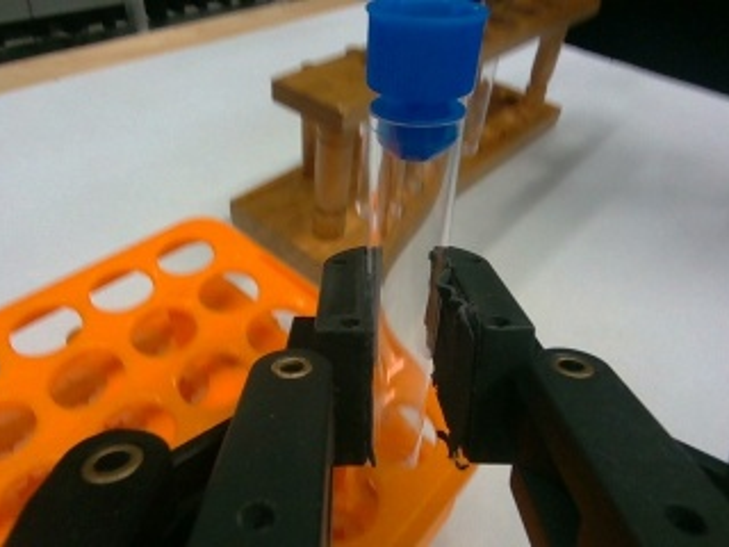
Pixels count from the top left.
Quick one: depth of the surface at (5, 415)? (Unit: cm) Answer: 12
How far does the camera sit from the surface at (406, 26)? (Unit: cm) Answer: 6
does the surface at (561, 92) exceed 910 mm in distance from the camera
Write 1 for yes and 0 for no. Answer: 0
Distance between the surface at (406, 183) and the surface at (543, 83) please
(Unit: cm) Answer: 31
